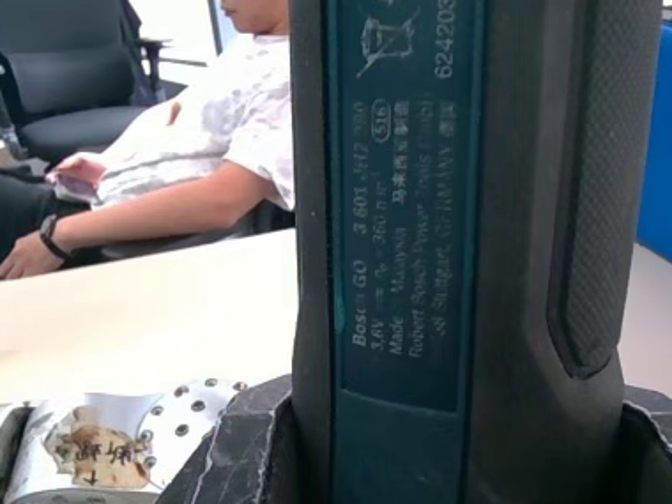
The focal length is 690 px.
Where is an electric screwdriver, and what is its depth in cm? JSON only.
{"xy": [473, 137], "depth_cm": 5.8}
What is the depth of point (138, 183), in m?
1.33
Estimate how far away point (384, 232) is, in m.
0.06
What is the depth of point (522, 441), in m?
0.07
